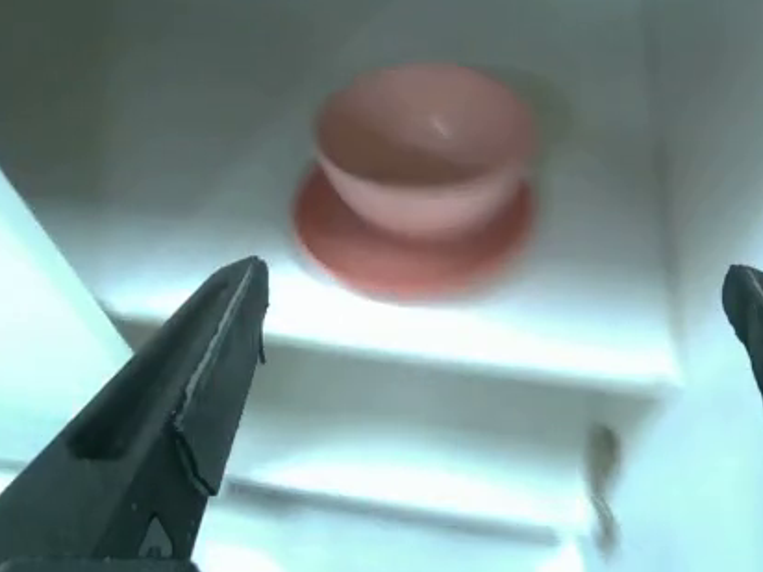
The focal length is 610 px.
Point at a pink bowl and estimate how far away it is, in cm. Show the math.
Location: (426, 139)
Edges: (319, 151), (530, 151)
Size in pixels = 530 - 319 = 211 px
Physical size ≈ 13.7 cm
Distance = focal length × physical size / size in pixels = 610 × 13.7 / 211 = 39.6 cm
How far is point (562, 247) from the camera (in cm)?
43.8
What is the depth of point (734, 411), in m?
0.30
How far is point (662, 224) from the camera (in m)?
0.44
